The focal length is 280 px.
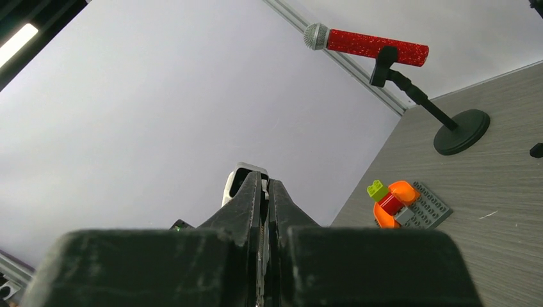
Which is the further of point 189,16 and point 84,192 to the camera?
point 189,16

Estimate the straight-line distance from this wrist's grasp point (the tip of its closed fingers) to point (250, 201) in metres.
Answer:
0.042

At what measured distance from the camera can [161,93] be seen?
2.567ft

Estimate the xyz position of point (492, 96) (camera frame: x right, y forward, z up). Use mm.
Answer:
(444, 554, 117)

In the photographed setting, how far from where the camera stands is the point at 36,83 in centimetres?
72.0

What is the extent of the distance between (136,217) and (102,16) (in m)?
0.564

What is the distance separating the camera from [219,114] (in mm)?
811

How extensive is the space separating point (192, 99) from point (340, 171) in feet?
1.632

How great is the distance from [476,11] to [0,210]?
116.0 cm

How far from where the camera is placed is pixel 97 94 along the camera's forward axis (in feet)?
2.456

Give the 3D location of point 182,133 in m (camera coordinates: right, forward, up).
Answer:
(-0.259, 0.788, 0.060)

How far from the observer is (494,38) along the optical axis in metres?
0.540

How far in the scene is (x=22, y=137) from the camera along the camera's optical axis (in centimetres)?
70.7

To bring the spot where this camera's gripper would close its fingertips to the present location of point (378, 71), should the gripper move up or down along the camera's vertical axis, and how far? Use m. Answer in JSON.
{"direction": "up", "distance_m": 0.176}

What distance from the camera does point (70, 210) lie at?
719mm

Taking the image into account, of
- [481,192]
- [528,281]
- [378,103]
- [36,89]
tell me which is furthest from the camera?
[378,103]

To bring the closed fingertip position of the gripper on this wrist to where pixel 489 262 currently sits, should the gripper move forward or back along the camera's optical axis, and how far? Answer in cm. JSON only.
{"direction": "forward", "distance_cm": 19.7}

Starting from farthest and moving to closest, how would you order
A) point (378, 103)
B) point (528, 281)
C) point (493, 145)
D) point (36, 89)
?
point (378, 103) → point (36, 89) → point (493, 145) → point (528, 281)

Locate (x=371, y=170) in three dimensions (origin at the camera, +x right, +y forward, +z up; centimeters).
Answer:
(28.5, 80.5, -4.7)

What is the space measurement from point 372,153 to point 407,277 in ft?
2.994

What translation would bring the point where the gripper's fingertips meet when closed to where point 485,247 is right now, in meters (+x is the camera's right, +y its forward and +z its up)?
(0.285, 0.215, -0.108)

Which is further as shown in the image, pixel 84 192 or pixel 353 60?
pixel 353 60

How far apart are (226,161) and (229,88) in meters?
0.217

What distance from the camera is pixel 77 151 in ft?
2.400

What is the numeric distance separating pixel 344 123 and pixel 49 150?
0.833 meters

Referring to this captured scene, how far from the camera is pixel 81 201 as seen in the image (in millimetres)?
725
